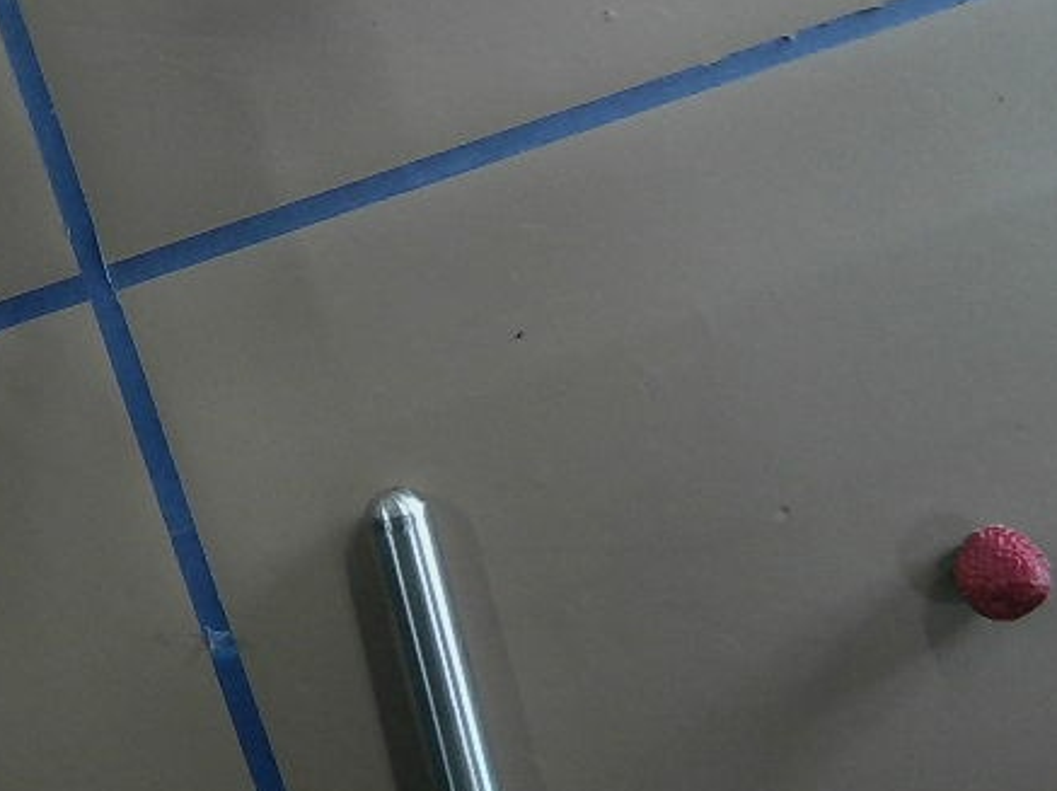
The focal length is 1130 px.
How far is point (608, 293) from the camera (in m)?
0.406
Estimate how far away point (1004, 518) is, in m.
0.408
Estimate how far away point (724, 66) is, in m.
0.411
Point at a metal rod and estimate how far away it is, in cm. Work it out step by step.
Location: (400, 518)
Edge pixels: (409, 678), (466, 664)
Size in pixels = sqrt((466 - 409)^2 + (678 - 664)^2) = 59 px
True size: about 2.0 cm
Depth = focal length * true size / size in pixels = 1130 * 2.0 / 59 = 38.3 cm
